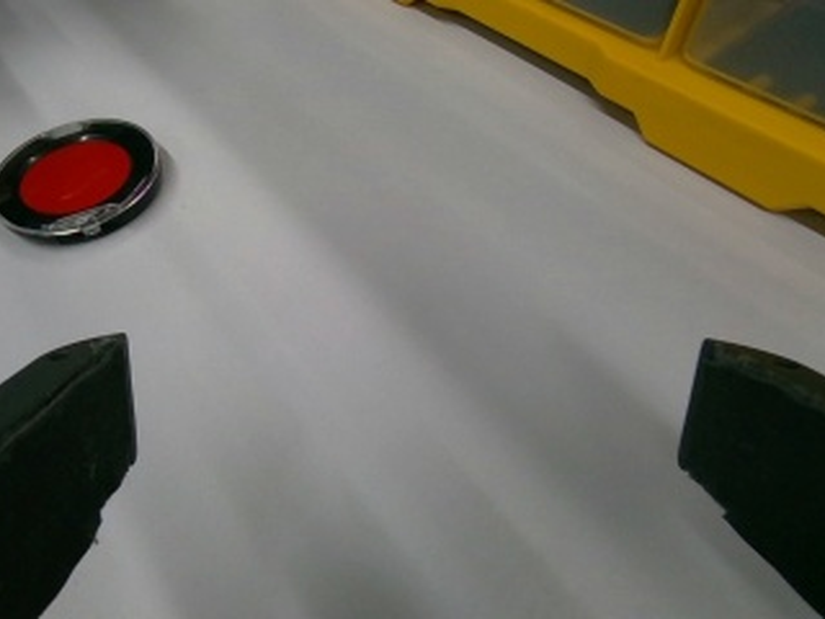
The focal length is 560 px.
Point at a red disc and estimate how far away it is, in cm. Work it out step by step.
Position in the image: (76, 176)
Edges: (20, 196), (130, 159)
Span in pixels = √((130 - 20)² + (196 - 159)²) = 116 px
Real span ≈ 4.1 cm
Depth = focal length · real span / span in pixels = 560 · 4.1 / 116 = 19.8 cm
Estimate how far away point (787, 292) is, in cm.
16.7
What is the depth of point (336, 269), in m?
0.182
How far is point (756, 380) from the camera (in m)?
0.077
